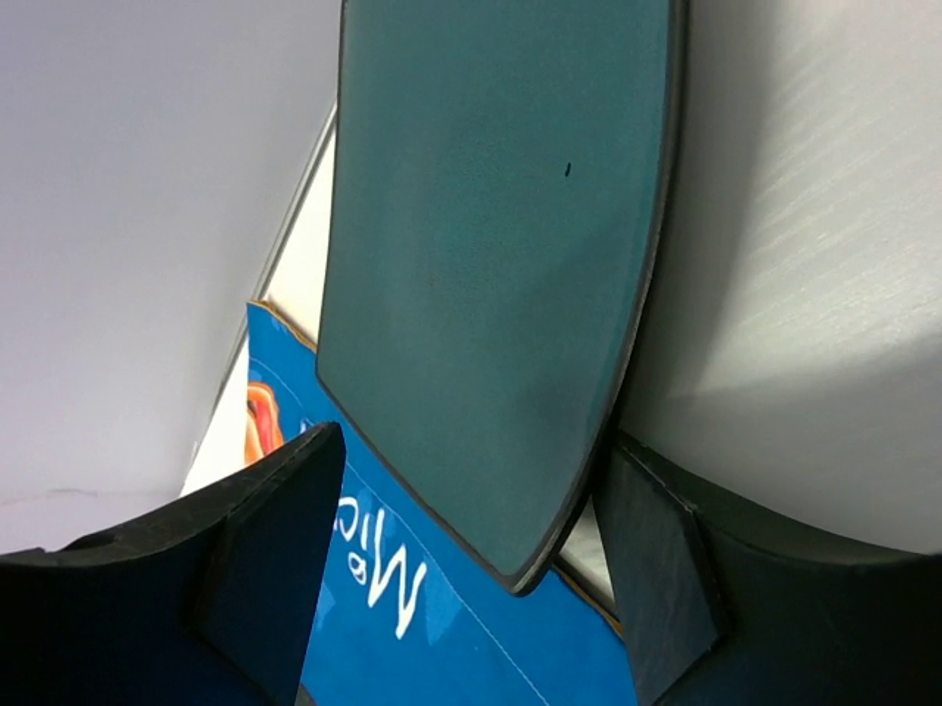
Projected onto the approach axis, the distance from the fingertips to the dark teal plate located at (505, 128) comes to 6.9 cm.
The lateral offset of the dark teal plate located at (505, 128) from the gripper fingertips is 1.0 cm to the right.
